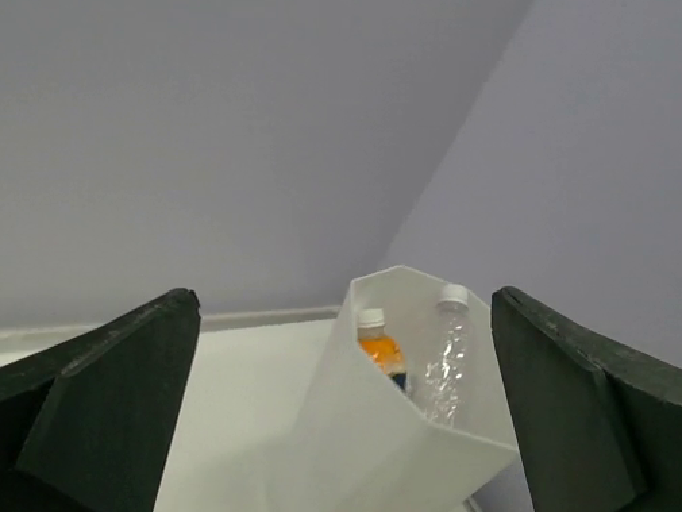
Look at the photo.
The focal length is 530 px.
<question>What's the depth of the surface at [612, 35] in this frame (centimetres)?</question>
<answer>61.1 centimetres.</answer>
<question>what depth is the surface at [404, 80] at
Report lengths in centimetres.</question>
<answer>69.1 centimetres.</answer>
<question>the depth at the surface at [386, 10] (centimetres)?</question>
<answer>60.7 centimetres.</answer>
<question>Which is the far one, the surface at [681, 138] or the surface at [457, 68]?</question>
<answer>The surface at [457, 68].</answer>
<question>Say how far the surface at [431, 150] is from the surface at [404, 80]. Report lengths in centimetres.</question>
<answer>15.0 centimetres.</answer>
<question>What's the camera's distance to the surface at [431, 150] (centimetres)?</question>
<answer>81.1 centimetres.</answer>
